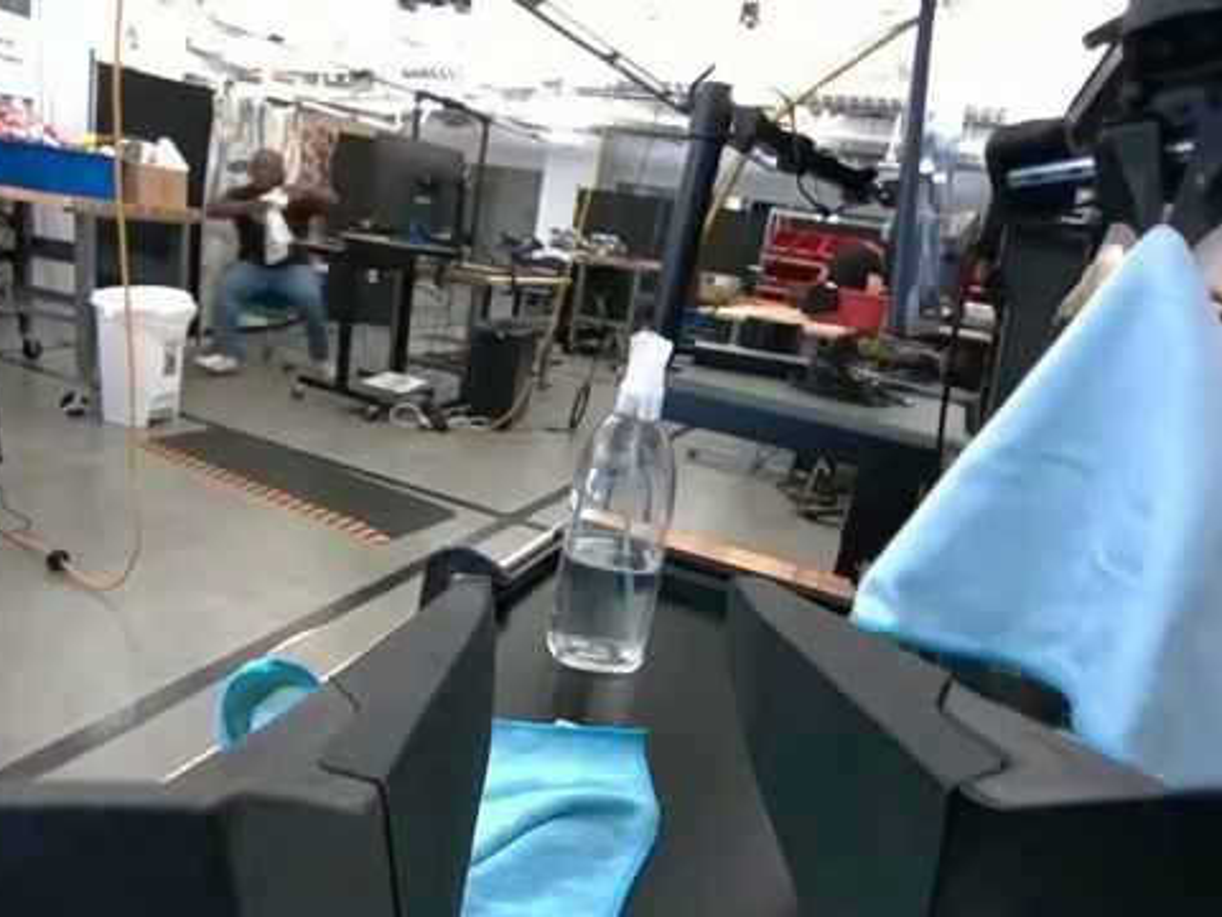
- the spray bottle grasp width: 3 inches
- the spray bottle real-world length: 10 inches
